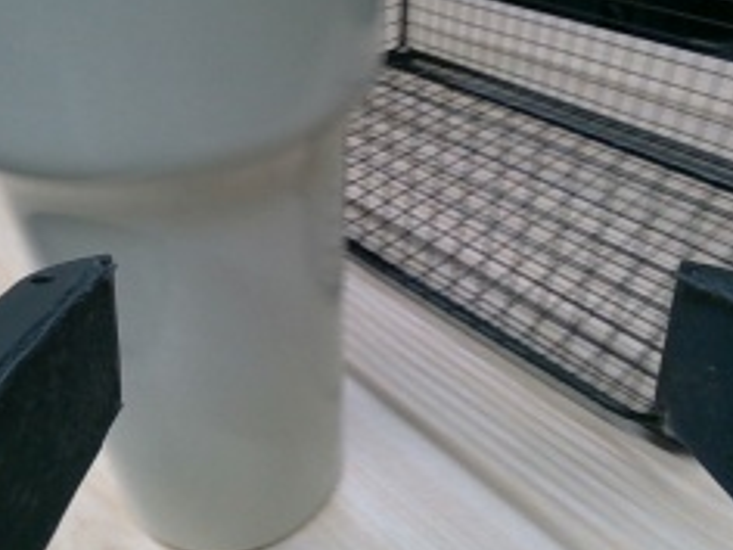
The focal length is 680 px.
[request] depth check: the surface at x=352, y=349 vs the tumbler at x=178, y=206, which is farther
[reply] My answer is the surface at x=352, y=349.
